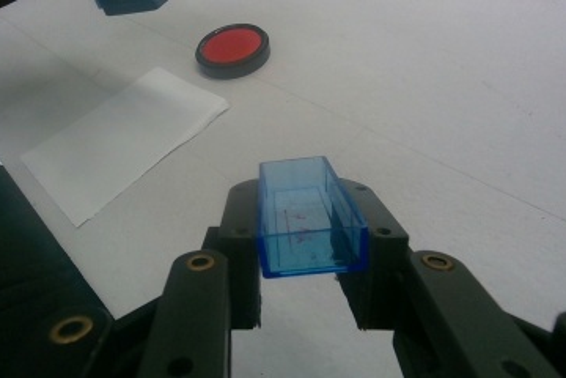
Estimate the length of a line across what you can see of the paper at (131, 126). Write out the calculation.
Real span ≈ 14.3 cm
Edges: (49, 192), (186, 84)
Span in pixels = sqrt((186 - 49)^2 + (192 - 84)^2) = 174 px
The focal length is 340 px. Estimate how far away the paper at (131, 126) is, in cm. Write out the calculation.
Distance from the camera = focal length * real span / span in pixels = 340 * 14.3 / 174 = 27.9 cm
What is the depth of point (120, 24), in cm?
39.8
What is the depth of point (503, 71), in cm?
25.4
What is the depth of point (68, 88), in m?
0.337
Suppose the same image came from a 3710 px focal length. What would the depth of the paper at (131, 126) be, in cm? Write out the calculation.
Distance from the camera = focal length * real span / span in pixels = 3710 * 14.3 / 174 = 304.9 cm
